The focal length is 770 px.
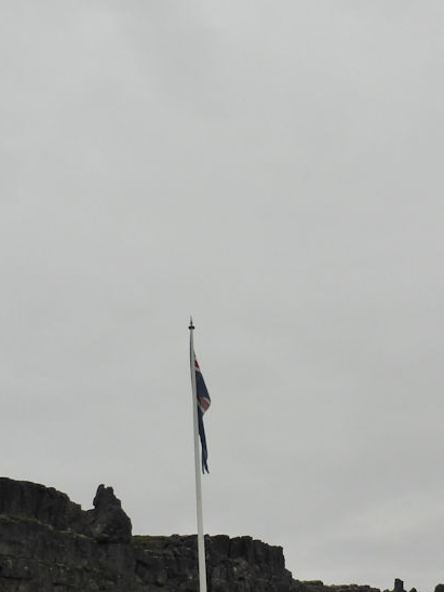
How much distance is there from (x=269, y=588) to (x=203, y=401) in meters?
25.1

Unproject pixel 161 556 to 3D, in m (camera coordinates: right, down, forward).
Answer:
(-3.35, 14.35, 40.57)

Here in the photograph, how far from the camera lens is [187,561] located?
4127 centimetres

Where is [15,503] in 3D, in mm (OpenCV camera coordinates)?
(-9738, 9949, 35742)

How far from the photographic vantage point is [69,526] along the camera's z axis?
123 ft

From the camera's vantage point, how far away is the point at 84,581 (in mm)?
35908

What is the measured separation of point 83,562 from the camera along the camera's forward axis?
1444 inches

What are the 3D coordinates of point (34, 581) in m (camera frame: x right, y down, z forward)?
(-8.57, 13.06, 33.77)

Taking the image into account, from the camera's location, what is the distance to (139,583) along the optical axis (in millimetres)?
38537

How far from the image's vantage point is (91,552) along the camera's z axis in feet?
123

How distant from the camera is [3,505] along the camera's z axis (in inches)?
1390

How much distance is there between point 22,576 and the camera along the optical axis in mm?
33450

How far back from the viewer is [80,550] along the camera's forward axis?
37010 millimetres
